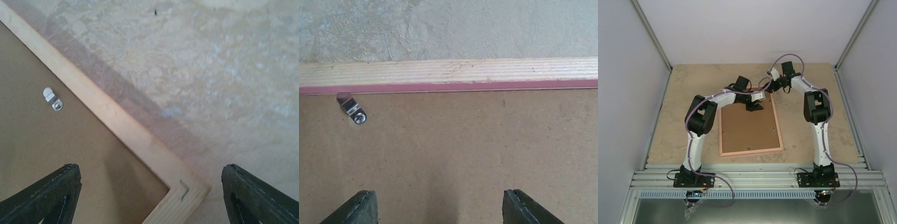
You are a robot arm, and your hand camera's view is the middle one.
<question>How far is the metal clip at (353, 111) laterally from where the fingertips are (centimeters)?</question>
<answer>5.1 centimeters to the left</answer>
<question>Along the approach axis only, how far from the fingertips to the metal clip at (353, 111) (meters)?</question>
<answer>about 0.070 meters</answer>
